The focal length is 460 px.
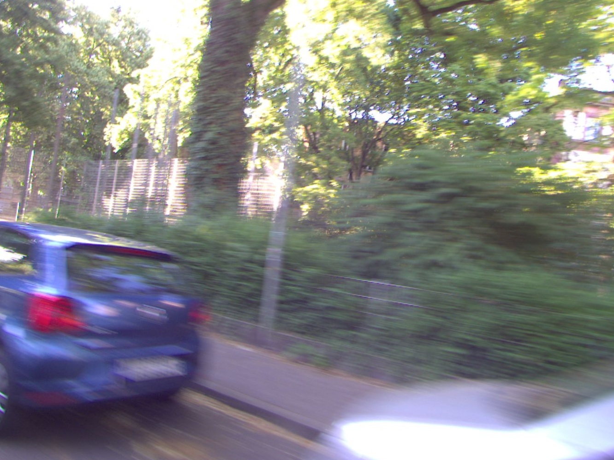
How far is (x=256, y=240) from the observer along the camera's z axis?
23.0 feet

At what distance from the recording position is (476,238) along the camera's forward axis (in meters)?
6.07

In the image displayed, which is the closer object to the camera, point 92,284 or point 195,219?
point 92,284

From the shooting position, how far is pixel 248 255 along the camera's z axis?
276 inches

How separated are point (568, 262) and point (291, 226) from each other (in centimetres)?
462

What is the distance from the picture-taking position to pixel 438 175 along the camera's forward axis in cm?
658

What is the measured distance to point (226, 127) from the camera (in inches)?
404

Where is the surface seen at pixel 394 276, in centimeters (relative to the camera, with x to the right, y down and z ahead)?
(125, 64, 648)

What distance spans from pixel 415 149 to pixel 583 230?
2.57m

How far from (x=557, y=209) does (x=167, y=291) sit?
5256 mm

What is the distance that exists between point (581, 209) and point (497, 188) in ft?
4.50

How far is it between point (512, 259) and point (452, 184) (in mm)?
1241

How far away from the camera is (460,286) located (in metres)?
5.33

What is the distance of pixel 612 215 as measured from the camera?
6036mm

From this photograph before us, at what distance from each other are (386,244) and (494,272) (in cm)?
159

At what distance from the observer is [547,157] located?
6.99 m

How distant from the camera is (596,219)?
665 centimetres

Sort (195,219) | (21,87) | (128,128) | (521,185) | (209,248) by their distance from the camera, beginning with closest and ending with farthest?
1. (521,185)
2. (209,248)
3. (195,219)
4. (21,87)
5. (128,128)

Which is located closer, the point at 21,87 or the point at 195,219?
the point at 195,219

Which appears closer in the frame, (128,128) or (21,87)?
(21,87)

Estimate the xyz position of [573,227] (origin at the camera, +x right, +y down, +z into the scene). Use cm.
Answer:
(377, -3, 629)

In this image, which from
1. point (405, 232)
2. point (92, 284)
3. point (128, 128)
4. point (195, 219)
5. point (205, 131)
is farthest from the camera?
point (128, 128)

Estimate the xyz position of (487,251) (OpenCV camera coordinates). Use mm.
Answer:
(2422, 284, 6004)
